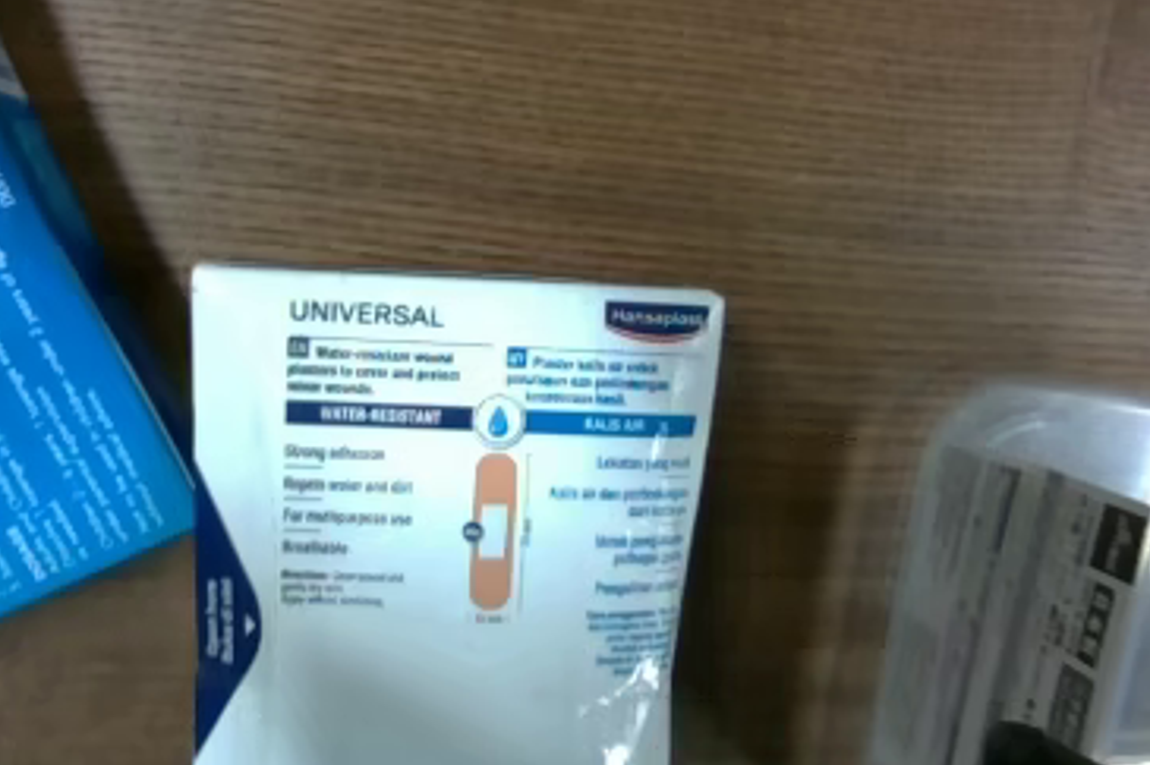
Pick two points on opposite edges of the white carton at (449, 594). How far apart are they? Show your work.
True size ≈ 7.4 cm
Edges: (201, 593), (680, 596)
Apparent size = √((680 - 201)² + (596 - 593)²) = 479 px
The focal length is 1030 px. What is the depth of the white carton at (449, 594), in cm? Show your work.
Distance from the camera = focal length × true size / apparent size = 1030 × 7.4 / 479 = 15.9 cm
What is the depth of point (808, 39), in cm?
19.0
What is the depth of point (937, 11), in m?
0.191
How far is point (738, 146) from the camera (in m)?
0.191
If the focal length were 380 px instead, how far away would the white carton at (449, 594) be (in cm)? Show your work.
Distance from the camera = focal length × true size / apparent size = 380 × 7.4 / 479 = 5.9 cm
